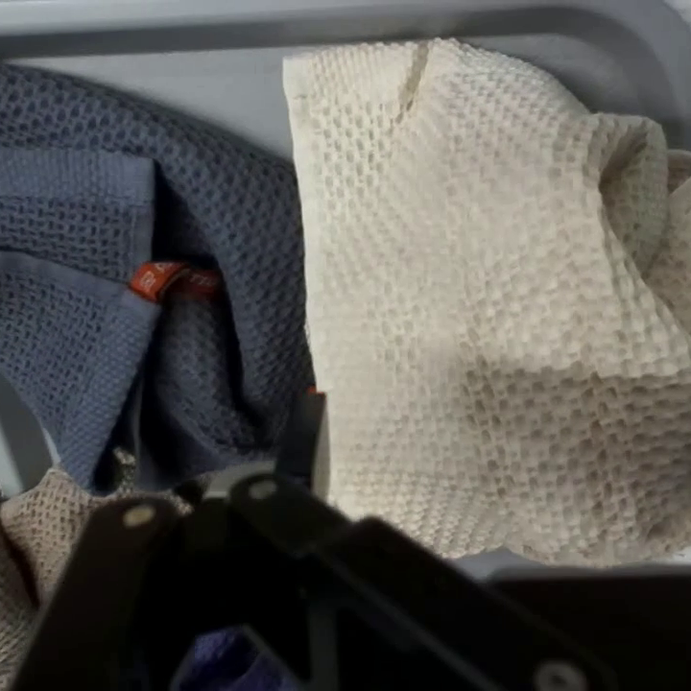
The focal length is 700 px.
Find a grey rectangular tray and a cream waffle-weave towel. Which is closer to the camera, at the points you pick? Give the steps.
Grey rectangular tray: at (189, 54), depth ≈ 25.0 cm
Cream waffle-weave towel: at (513, 224), depth ≈ 18.2 cm
Depths: 18.2 < 25.0
Closer: cream waffle-weave towel
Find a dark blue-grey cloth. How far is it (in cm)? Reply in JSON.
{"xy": [18, 178], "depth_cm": 24.4}
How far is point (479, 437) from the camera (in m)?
0.195
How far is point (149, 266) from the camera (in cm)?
25.1
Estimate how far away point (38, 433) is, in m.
0.336
